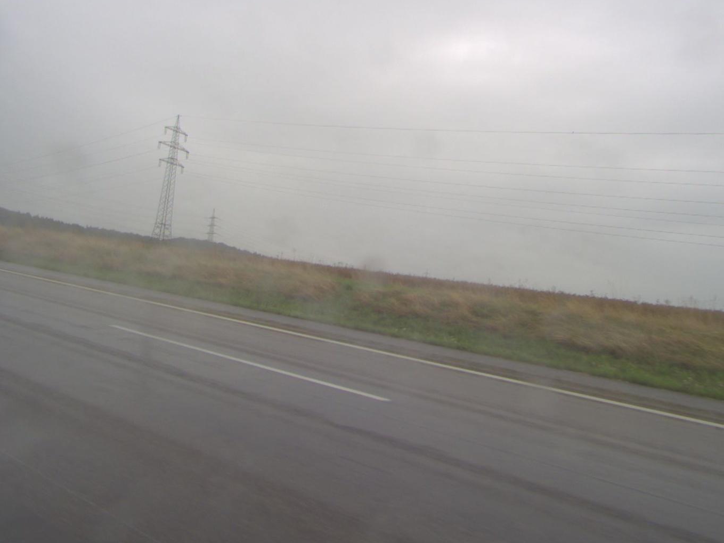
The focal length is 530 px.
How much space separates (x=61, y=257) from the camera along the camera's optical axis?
31205mm

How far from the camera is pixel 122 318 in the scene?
1078cm

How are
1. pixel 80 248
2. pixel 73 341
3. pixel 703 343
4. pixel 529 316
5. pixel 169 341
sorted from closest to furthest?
pixel 73 341 → pixel 169 341 → pixel 703 343 → pixel 529 316 → pixel 80 248

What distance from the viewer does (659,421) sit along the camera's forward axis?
7631 mm

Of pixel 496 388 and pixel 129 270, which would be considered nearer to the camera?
pixel 496 388

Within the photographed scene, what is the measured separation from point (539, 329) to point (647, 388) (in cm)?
503

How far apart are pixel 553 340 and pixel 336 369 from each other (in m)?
9.67

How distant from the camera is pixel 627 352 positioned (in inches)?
581

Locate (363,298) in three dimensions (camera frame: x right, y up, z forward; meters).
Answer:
(0.06, -1.02, 20.35)

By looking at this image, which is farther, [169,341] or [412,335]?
[412,335]

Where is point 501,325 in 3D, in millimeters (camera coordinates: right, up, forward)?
(4513, -1690, 16845)

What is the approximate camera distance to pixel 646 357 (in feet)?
47.6

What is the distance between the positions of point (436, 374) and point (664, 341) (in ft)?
31.0

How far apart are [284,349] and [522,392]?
4.27m

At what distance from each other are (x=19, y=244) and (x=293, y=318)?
87.5ft

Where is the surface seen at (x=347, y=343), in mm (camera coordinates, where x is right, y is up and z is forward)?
(-327, -1579, 11946)

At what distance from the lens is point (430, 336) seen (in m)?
16.9

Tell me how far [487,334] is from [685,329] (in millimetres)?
5979

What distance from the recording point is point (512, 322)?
55.9 ft

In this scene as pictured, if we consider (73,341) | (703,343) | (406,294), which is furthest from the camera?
(406,294)

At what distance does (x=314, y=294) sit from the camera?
21.2 meters

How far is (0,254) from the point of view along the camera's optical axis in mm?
29214
